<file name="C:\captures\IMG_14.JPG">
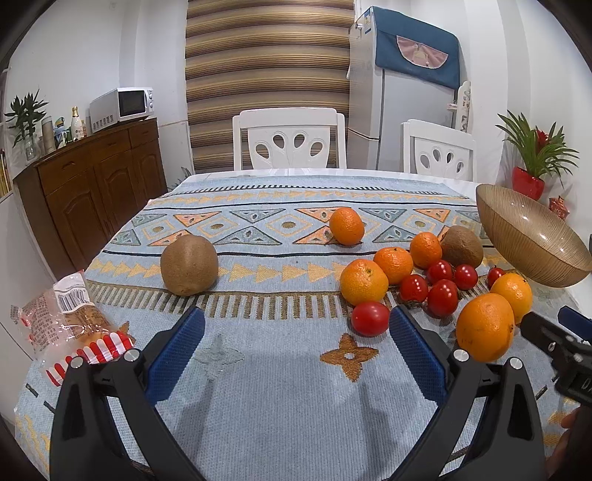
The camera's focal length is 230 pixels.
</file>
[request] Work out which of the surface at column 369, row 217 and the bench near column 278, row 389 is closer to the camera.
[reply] bench near column 278, row 389
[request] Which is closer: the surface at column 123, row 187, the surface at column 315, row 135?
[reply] surface at column 315, row 135
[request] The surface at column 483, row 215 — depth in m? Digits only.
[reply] 0.241
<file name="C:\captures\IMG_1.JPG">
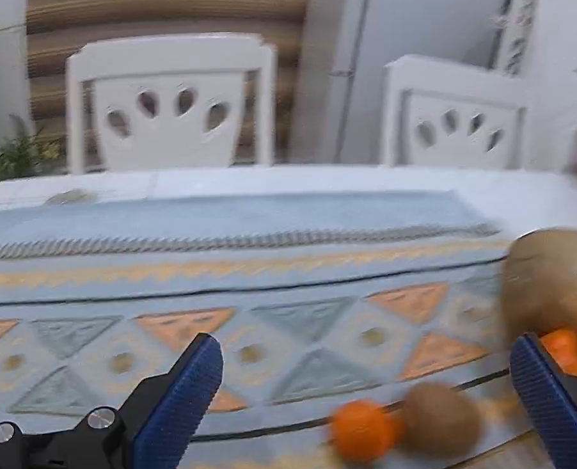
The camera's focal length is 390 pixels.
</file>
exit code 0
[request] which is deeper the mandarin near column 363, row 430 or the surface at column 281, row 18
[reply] surface at column 281, row 18
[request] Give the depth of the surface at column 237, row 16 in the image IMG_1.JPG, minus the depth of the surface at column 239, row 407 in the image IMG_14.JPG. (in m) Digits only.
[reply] 1.380
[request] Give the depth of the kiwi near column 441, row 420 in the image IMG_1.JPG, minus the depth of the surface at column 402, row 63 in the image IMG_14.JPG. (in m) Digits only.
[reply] -0.596
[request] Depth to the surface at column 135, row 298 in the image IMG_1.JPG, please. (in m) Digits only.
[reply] 0.320
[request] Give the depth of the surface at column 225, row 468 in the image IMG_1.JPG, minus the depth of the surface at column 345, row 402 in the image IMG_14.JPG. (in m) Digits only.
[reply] 0.092
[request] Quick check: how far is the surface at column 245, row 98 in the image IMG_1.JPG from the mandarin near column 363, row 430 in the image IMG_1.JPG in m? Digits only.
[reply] 0.590
